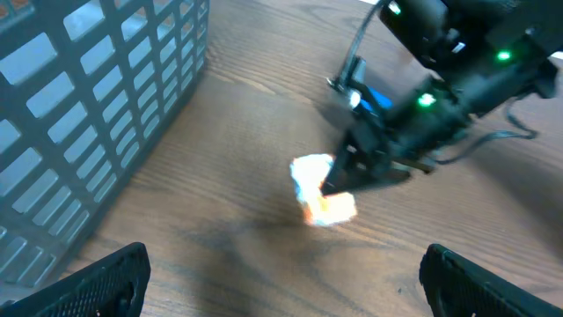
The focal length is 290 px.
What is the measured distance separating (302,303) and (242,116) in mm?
224

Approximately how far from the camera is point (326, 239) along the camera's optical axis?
0.301 m

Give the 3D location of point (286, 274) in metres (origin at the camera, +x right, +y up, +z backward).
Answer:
(0.002, -0.111, -0.275)

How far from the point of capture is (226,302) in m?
0.253

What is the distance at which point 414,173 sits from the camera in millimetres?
370

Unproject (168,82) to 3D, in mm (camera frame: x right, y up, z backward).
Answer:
(-110, 73, -271)

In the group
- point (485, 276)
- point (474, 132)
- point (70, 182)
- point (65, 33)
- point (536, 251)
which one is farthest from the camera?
point (474, 132)

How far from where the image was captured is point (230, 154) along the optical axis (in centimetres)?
33.2

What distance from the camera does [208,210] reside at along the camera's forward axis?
0.959 ft

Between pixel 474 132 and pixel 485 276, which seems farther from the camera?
pixel 474 132

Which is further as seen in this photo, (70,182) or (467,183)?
(467,183)

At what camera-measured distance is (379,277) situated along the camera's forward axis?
0.291 m

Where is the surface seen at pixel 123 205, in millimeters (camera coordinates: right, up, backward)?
(-157, -45, -278)

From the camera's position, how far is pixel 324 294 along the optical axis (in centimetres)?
27.2

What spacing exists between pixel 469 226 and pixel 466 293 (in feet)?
1.067

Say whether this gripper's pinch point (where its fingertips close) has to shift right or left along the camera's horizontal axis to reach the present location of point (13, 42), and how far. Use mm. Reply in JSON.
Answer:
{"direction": "left", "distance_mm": 111}

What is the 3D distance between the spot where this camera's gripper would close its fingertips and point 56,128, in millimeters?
151

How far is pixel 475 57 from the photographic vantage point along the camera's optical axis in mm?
197

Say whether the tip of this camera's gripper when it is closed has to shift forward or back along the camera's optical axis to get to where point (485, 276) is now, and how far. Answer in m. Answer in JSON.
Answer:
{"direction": "back", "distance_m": 0.024}

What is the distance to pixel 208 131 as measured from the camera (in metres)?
0.343

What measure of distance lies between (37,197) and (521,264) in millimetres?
463

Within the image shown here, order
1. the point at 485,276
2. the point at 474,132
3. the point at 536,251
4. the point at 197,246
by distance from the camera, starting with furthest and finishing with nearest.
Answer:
the point at 474,132
the point at 536,251
the point at 197,246
the point at 485,276

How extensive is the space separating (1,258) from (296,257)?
216mm

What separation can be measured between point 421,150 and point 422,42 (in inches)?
3.34

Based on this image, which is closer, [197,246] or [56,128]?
[56,128]

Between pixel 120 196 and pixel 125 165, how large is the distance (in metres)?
0.039

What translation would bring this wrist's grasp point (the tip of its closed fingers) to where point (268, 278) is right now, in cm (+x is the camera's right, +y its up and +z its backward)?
(-1.4, -7.9, -17.4)
